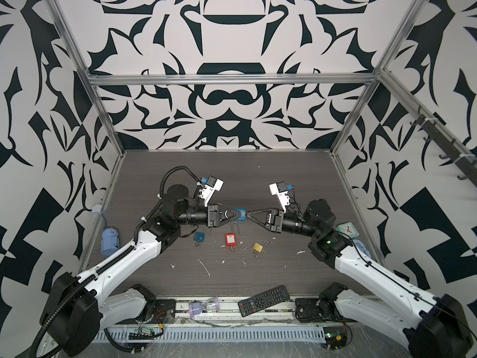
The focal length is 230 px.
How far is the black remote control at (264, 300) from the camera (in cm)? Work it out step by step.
True span: about 18.2 cm
Edge pixels: (239, 310), (288, 291)
Span in the image = sqrt((288 - 239)^2 + (310 - 291)^2) = 53 px
Depth = focal length * true span / span in the image = 230 * 18.2 / 53 = 79.0 cm
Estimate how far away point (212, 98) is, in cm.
104.5
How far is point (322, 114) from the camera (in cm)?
112.3
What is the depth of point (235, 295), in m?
0.789
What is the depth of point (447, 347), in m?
0.397
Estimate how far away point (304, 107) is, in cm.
108.7
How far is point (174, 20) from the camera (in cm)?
80.1
